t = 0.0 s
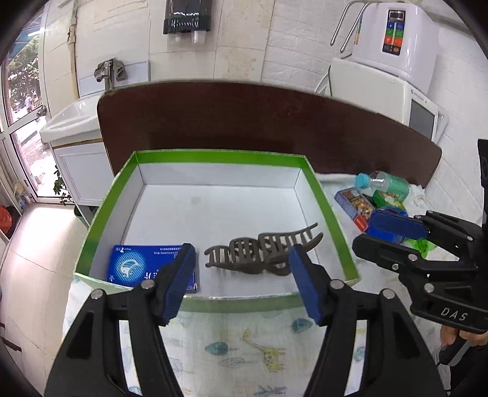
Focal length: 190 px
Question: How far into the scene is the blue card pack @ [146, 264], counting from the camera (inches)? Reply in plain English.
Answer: Roughly 7.0 inches from the viewpoint.

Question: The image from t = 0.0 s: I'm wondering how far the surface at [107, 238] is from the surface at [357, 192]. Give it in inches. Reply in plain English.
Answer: The distance is about 16.1 inches.

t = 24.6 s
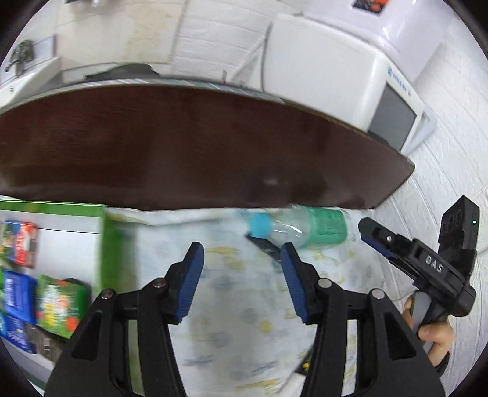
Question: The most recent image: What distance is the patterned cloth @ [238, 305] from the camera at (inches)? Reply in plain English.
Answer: 7.7 inches, roughly.

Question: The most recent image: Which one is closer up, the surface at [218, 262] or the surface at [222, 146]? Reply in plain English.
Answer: The surface at [222, 146] is closer to the camera.

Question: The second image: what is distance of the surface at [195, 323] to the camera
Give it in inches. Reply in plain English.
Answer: The surface at [195, 323] sits about 6.6 inches away.

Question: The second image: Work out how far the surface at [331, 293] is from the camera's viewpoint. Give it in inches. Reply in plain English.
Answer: About 2.6 inches from the camera.

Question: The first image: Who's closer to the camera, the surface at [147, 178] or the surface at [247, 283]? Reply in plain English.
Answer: That would be the surface at [247, 283].

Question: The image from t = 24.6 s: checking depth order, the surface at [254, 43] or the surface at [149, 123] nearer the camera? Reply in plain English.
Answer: The surface at [149, 123].

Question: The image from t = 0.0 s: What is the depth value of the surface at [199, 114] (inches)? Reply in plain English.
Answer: It's 10.0 inches away.

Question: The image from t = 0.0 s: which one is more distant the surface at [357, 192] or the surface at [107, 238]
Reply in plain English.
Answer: I'd go with the surface at [357, 192].

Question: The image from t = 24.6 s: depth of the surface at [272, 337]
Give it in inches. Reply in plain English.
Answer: Around 7.2 inches.

